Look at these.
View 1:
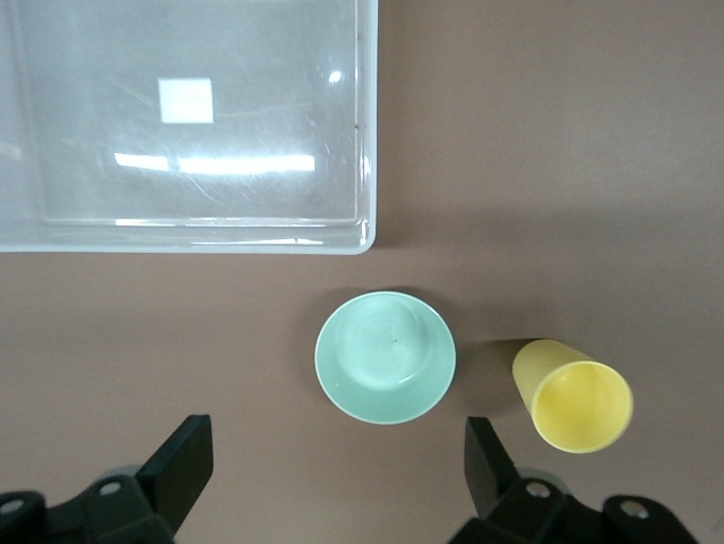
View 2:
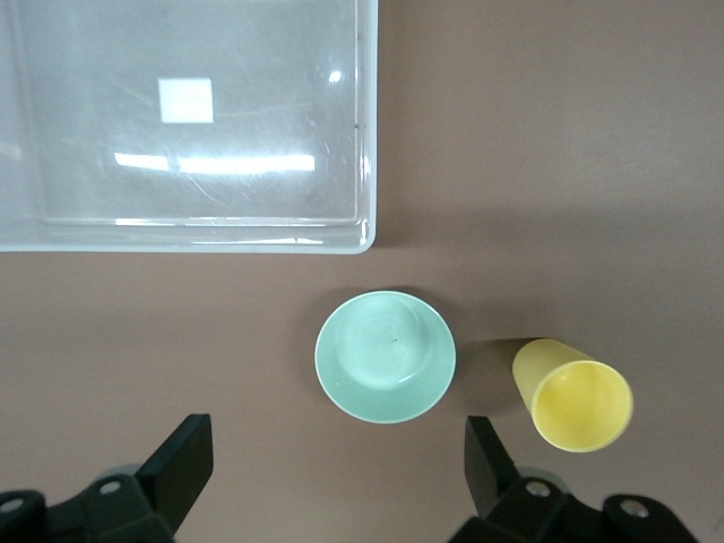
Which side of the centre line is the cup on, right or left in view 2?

right

